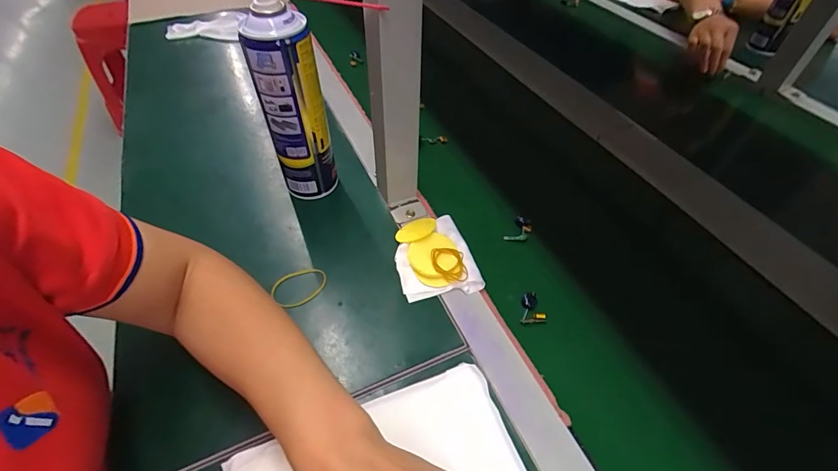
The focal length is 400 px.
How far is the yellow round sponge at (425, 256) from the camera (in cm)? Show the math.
Edges: (433, 232), (433, 287)
Real size ~ 6.0 cm
Apparent size = 287 - 232 = 55 px
Depth = focal length * real size / apparent size = 400 * 6.0 / 55 = 43.6 cm
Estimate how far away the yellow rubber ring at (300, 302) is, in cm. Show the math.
Edges: (271, 296), (327, 278)
Real size ~ 6.2 cm
Apparent size = sqrt((327 - 271)**2 + (296 - 278)**2) = 59 px
Depth = focal length * real size / apparent size = 400 * 6.2 / 59 = 42.0 cm
